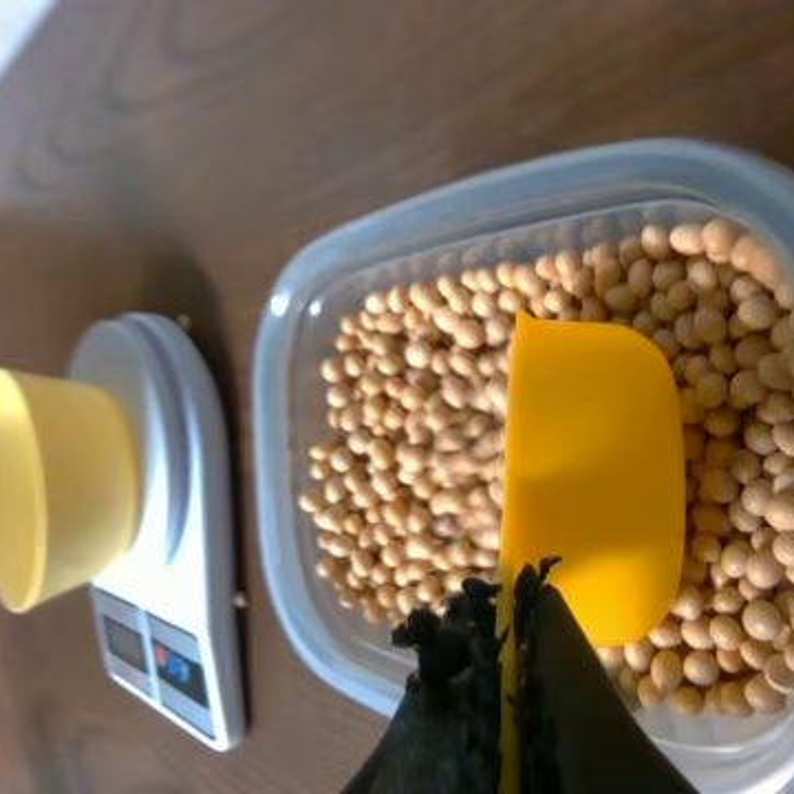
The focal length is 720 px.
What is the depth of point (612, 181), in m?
0.131
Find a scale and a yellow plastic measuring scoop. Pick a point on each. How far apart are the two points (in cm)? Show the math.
Scale: at (166, 596), depth ~ 36.7 cm
Yellow plastic measuring scoop: at (54, 444), depth ~ 31.5 cm
Offset across the image ~ 8.6 cm
Depth offset = 36.7 - 31.5 = 5.2 cm
Distance = sqrt(offset across the image**2 + depth offset**2) = sqrt(8.6**2 + 5.2**2) = 10.0 cm
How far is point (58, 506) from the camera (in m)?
0.312
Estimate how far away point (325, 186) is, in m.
0.304
